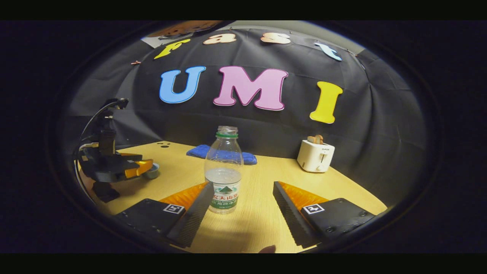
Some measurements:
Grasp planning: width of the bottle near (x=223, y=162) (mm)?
62
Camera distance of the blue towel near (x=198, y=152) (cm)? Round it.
61
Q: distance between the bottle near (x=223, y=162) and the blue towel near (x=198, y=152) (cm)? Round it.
45
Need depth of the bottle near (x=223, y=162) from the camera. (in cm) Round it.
20
